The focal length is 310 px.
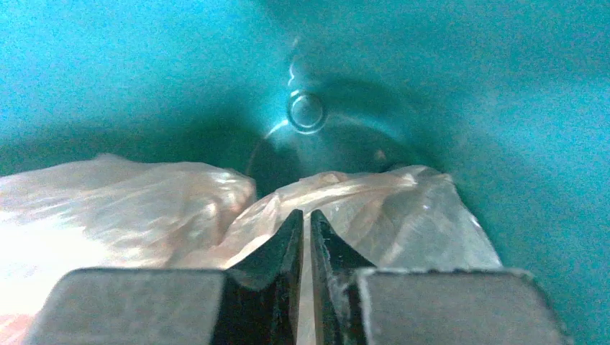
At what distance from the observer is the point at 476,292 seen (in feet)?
0.10

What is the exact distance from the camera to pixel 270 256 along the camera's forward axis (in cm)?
8.7

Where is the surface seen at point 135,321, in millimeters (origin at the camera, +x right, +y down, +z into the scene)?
(-17, 14, 30)

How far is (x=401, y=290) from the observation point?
0.110 ft

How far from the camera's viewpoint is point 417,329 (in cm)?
3.0

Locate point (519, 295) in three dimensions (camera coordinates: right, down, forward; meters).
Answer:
(0.021, 0.012, 0.031)

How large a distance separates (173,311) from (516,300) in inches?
1.36

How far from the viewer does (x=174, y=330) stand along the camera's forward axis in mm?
30

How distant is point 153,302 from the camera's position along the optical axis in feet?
0.10

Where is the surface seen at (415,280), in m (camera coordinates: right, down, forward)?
(0.011, 0.011, 0.033)

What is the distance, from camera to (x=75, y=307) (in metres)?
0.03

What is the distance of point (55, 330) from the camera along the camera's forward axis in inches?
1.16

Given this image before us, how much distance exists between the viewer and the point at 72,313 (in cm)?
3.0
